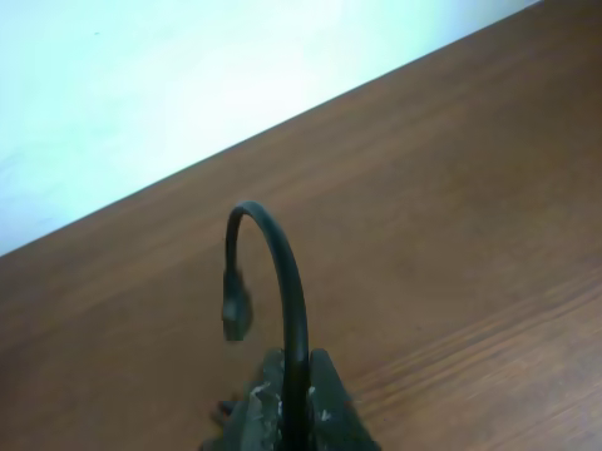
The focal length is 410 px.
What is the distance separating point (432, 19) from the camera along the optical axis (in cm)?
60.2

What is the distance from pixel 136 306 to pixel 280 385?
0.492 metres

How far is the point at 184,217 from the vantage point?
1.884 feet

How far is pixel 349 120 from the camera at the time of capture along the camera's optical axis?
0.610 metres

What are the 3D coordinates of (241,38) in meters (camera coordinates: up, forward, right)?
(0.229, 0.498, -0.073)

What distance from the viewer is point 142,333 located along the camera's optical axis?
0.495m

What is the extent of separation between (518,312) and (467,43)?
1.462 feet

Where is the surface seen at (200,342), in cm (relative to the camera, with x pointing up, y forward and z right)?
(-13.7, 47.6, -11.8)

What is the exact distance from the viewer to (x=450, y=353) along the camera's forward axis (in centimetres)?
42.1

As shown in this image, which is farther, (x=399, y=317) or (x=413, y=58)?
(x=413, y=58)

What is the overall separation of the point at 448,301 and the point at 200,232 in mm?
327

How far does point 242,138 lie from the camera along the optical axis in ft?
2.042

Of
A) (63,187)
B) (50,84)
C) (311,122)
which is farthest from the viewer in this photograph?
(311,122)

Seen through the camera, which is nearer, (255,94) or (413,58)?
(255,94)

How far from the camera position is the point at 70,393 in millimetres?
474

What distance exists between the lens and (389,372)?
42.2 cm

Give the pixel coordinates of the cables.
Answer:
(294,301)

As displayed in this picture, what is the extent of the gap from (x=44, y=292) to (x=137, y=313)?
0.492 feet
